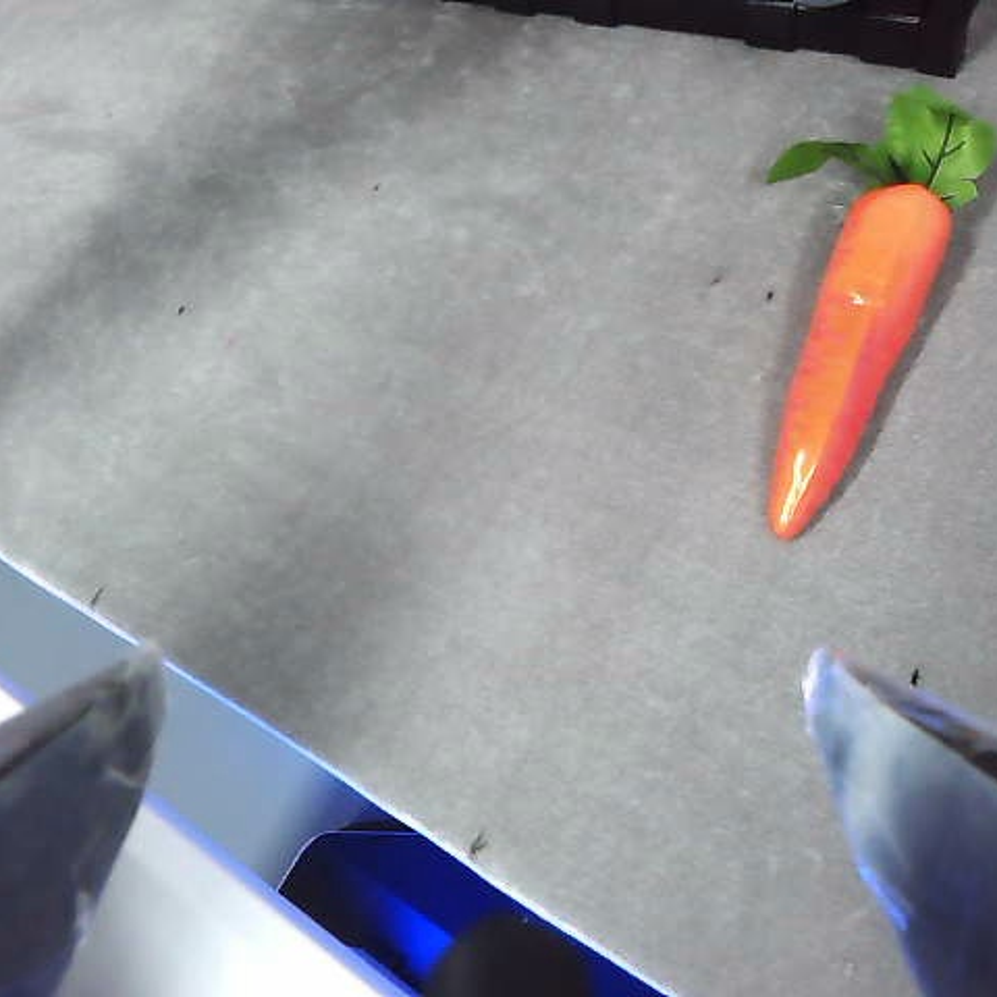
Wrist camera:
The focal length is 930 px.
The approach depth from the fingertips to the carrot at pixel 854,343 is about 0.222 metres.
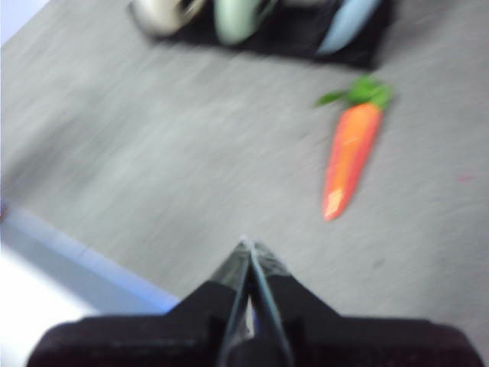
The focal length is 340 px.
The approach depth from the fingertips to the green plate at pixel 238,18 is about 0.400 metres.
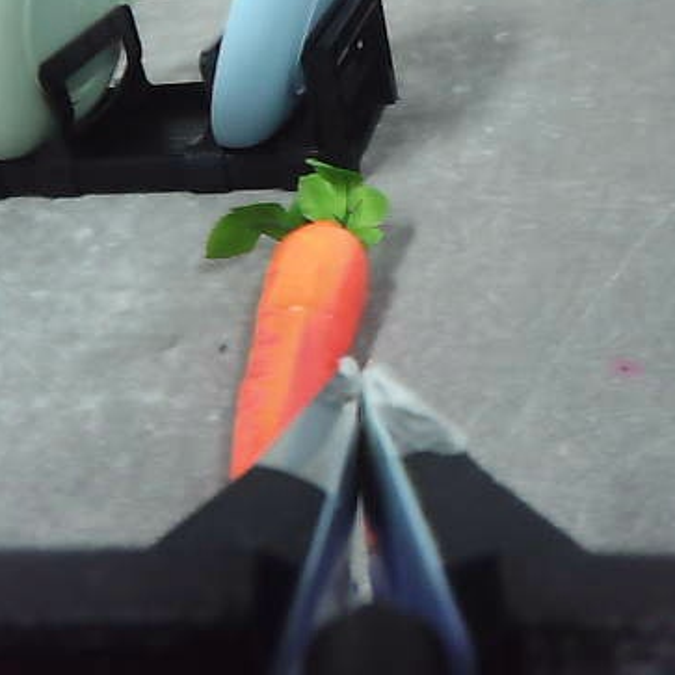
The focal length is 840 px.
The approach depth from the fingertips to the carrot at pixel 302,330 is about 0.154 metres.
